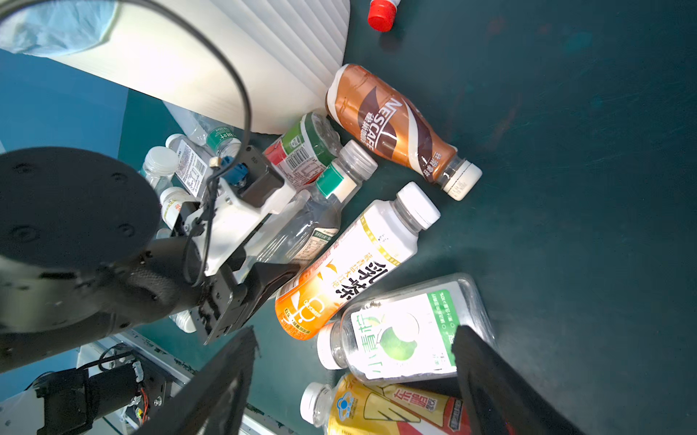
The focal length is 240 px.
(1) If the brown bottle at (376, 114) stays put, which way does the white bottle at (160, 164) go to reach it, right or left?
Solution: Right.
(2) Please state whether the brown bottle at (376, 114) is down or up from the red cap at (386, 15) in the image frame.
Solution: Down.
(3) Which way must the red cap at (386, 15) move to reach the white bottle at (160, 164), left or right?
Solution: Left.
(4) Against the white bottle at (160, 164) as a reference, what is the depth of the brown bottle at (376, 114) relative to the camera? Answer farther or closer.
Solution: Closer.
